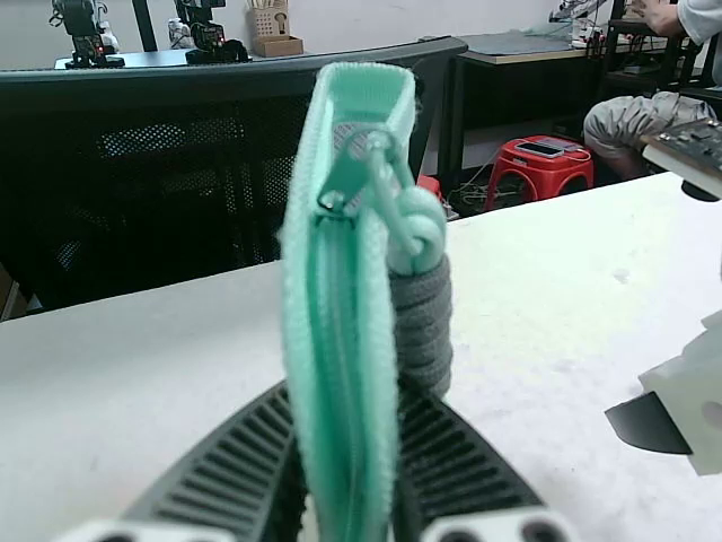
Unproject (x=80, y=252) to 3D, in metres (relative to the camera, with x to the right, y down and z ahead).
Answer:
(-0.303, -0.024, 0.550)

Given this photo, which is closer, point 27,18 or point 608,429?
point 608,429

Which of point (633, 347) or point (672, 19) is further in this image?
point (672, 19)

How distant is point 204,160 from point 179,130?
43mm

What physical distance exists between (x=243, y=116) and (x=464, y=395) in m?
0.321

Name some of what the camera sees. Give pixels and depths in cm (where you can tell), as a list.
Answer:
- red stool (542, 169): 184.8 cm
- pouch (340, 340): 10.4 cm
- black mesh chair (170, 169)

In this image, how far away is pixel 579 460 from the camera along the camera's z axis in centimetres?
31.5

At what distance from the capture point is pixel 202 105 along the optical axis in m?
0.455

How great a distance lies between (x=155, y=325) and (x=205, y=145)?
0.595 ft

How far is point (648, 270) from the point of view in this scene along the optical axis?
0.504 metres

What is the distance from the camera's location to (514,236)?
1.900 feet

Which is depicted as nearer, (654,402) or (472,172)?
(654,402)

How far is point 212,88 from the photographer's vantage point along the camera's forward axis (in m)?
0.430

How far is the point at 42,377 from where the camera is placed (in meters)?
0.384

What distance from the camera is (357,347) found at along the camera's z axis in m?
0.103

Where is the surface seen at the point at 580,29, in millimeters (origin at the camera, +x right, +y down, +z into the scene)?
(889, -997, 2085)

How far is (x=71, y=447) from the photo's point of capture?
1.061 feet

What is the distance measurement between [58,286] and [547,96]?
2.261 meters
